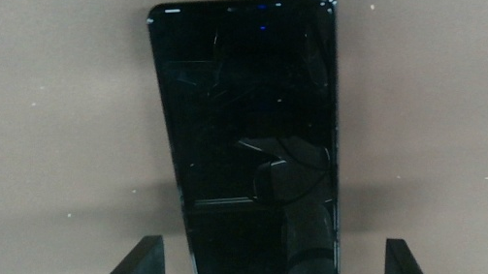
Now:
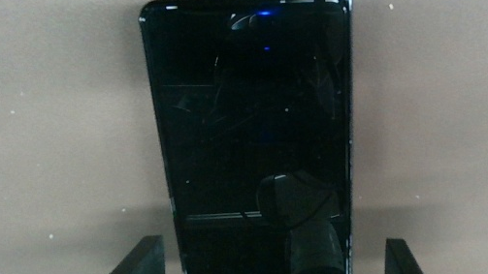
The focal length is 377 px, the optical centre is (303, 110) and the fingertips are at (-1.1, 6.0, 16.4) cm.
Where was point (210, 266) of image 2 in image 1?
[212, 240]
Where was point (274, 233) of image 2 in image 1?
[271, 214]
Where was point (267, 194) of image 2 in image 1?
[263, 179]
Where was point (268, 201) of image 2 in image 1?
[264, 186]
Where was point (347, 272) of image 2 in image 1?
[335, 247]
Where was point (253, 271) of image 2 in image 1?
[251, 244]
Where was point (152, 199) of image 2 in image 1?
[160, 180]
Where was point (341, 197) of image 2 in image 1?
[328, 178]
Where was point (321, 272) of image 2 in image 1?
[316, 253]
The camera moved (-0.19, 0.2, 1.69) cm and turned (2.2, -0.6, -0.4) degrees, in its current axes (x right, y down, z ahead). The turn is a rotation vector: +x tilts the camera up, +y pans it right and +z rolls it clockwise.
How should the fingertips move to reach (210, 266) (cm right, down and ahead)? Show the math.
Match in image 1: (212, 240)
Lens distortion: small
With the camera's turn undone = (212, 240) rotated by (-2.2, 0.6, 0.4) degrees = (214, 255)
Parallax in y = 255 - 266 = -11 px
Pixels from centre = 255 - 110 = 145 px
Depth = (focal length * move down - pixels from centre * move ahead) / parallax = (377 * 0.2 - 145 * 1.69) / (-11) = (75.4 - 245.05) / (-11) = -169.65 / (-11) = 15.4 cm
Right of the camera = (x - centre x) * depth / focal length = (210 - 303) * 15.4 / 377 = -3.8 cm
Down from the camera = (y - centre y) * depth / focal length = (266 - 110) * 15.4 / 377 = 6.4 cm
From the fingertips = (right, down, depth) - fingertips = (-3.8, 6.4, 15.4) - (-1.1, 6.0, 16.4) = (-2.7, 0.4, -1.0) cm
Between the fingers? maybe
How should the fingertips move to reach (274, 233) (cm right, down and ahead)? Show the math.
Match in image 1: (271, 214)
Lens distortion: small
With the camera's turn undone = (271, 214) rotated by (-2.2, 0.6, 0.4) degrees = (274, 229)
Parallax in y = 229 - 233 = -4 px, too small to triangulate
Depth: about 15.0 cm
Right of the camera = (x - centre x) * depth / focal length = (274 - 303) * 15.0 / 377 = -1.2 cm
Down from the camera = (y - centre y) * depth / focal length = (233 - 110) * 15.0 / 377 = 4.9 cm
From the fingertips = (right, down, depth) - fingertips = (-1.2, 4.9, 15.0) - (-1.1, 6.0, 16.4) = (-0.1, -1.1, -1.4) cm
Between the fingers? maybe
